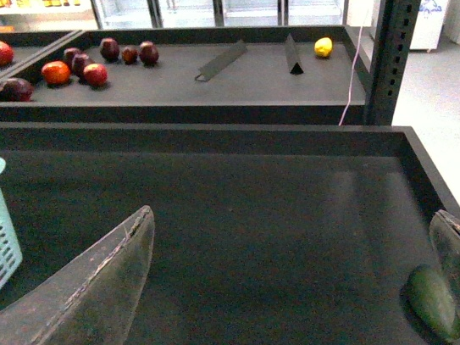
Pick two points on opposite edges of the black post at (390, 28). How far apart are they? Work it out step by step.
True size ≈ 6.9 cm
Edges: (377, 25), (411, 33)
Size in pixels = √((411 - 377)² + (33 - 25)²) = 35 px
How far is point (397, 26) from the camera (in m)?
0.65
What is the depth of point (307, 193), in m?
0.69
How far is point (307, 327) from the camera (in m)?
0.46
